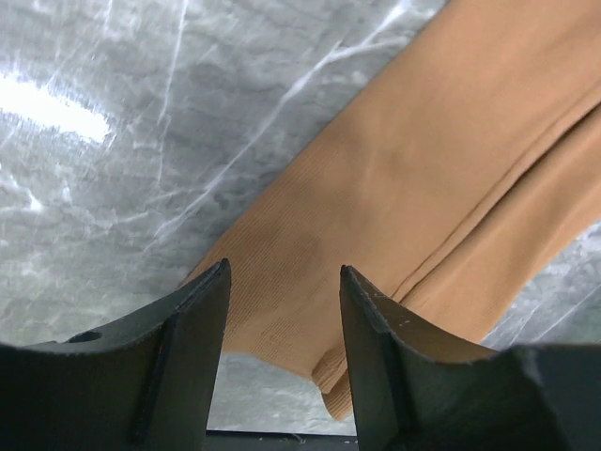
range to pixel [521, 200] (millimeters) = 206
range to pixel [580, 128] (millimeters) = 195
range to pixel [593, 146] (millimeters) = 200
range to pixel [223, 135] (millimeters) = 150
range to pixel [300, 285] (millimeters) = 190
